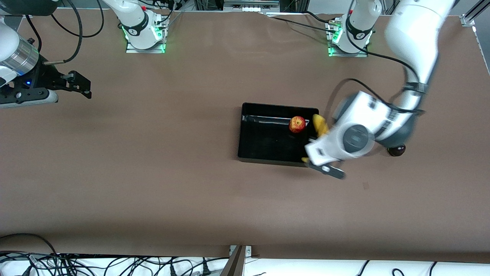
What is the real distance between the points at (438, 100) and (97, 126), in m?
1.581
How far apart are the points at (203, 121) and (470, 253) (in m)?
1.193
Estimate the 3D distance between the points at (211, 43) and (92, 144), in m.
0.730
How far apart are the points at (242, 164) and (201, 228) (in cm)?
30.5
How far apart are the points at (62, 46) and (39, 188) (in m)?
0.709
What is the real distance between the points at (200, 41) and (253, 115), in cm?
49.3
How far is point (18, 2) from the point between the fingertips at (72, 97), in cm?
30.0
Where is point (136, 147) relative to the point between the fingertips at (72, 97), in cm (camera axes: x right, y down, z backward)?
0.8, 15.4, -39.6
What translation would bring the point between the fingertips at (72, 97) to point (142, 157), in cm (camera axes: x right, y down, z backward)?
4.1, 20.0, -38.1
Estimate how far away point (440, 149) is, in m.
1.098
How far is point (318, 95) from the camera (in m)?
1.183
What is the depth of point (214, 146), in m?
1.102
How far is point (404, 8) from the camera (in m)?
0.582
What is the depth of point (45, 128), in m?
1.125
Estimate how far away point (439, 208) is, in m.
1.015
